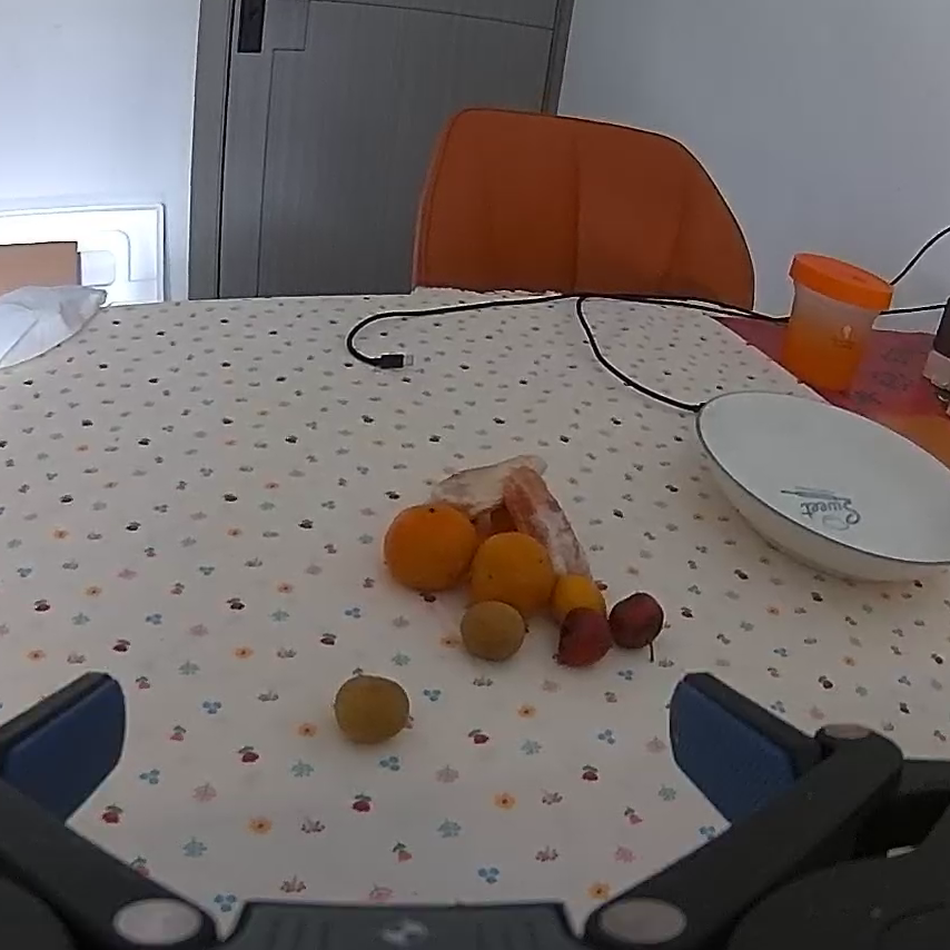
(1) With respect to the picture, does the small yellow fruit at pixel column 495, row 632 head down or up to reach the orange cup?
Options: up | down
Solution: up
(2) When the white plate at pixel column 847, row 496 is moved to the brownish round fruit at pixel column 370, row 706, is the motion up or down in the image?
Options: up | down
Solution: down
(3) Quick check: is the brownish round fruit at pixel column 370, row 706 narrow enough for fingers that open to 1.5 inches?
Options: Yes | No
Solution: Yes
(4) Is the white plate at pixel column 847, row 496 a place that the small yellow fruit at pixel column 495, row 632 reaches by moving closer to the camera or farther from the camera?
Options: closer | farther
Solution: farther
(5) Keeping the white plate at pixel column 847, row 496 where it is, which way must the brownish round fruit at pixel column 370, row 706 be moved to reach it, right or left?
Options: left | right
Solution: right
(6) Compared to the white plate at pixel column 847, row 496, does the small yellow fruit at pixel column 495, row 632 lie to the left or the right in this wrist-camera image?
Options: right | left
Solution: left
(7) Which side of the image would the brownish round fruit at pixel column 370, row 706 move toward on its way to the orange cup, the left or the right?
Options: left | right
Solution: right
